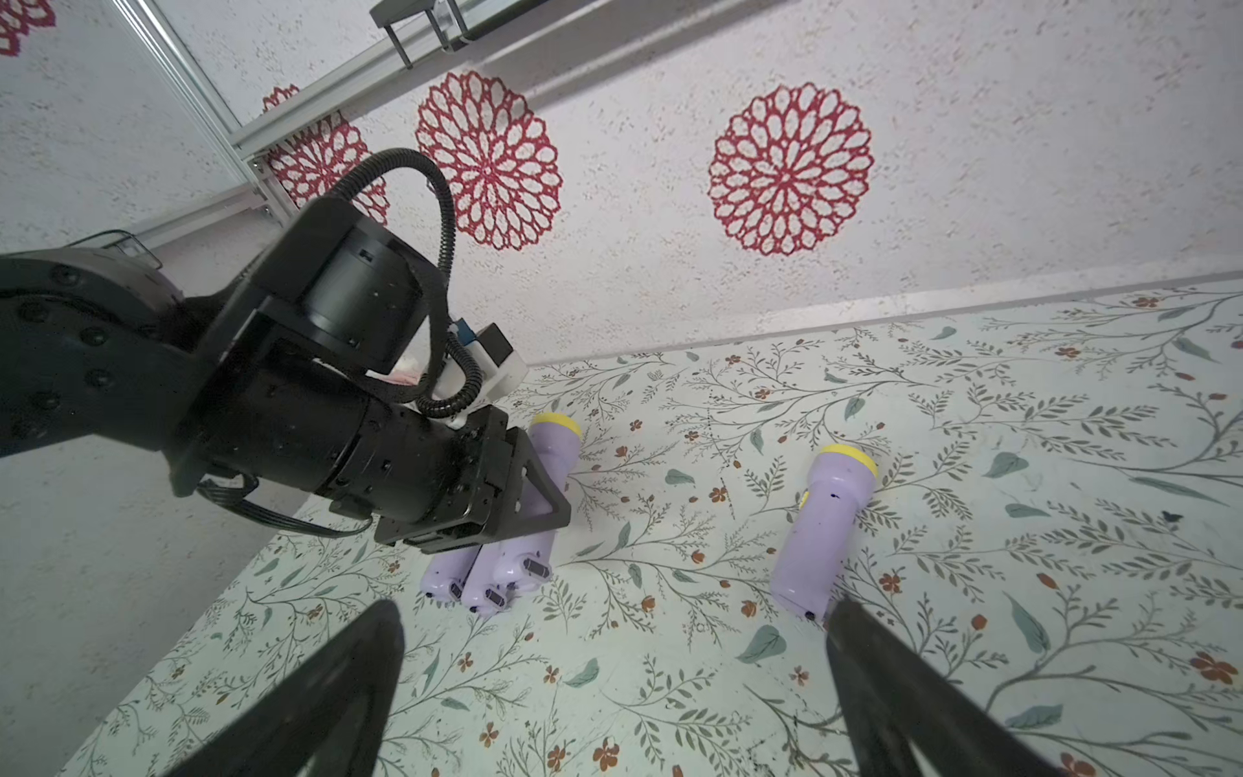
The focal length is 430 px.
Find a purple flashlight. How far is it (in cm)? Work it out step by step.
Pixel: (843, 467)
Edge pixels: (792, 611), (854, 447)
Size in pixels = √((854 - 792)² + (611 - 447)²) = 175 px
Physical size ≈ 12.4 cm
Distance = focal length × physical size / size in pixels = 430 × 12.4 / 175 = 30.5 cm
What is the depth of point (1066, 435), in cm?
33.3
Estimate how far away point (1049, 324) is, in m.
0.418
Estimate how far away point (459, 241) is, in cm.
65.8
